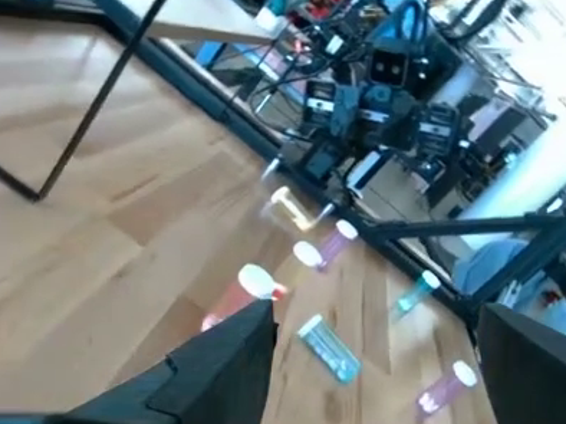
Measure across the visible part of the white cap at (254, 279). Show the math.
Actual span ≈ 2.7 cm
Opposite edges: (240, 270), (272, 292)
Apparent span = √((272 - 240)² + (292 - 270)²) = 39 px
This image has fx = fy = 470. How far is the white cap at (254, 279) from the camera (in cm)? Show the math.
Depth = focal length × actual span / apparent span = 470 × 2.7 / 39 = 32.5 cm
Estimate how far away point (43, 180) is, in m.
0.339
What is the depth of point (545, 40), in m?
3.661
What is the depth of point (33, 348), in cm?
23.9
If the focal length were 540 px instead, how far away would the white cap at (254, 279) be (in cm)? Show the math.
Depth = focal length × actual span / apparent span = 540 × 2.7 / 39 = 37.4 cm
